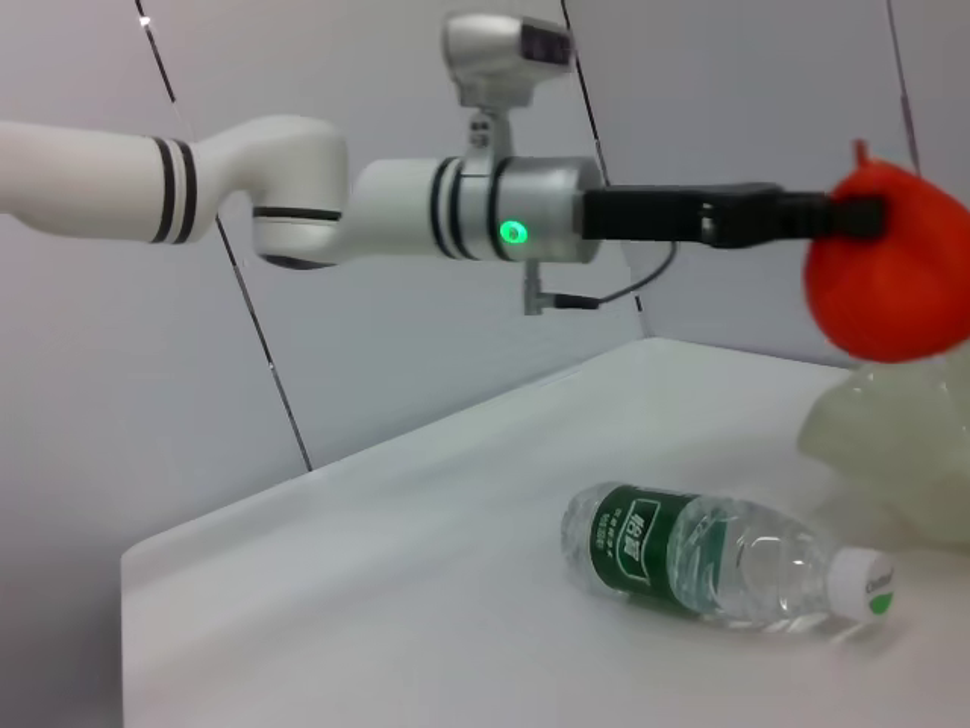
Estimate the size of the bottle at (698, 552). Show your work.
Physical size: about 18.5 cm
Edge pixels: (563, 519), (891, 600)
Size in pixels = sqrt((891 - 563)^2 + (600 - 519)^2) = 338 px
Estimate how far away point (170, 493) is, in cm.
90.4
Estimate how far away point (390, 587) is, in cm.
63.0
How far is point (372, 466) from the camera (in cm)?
89.9
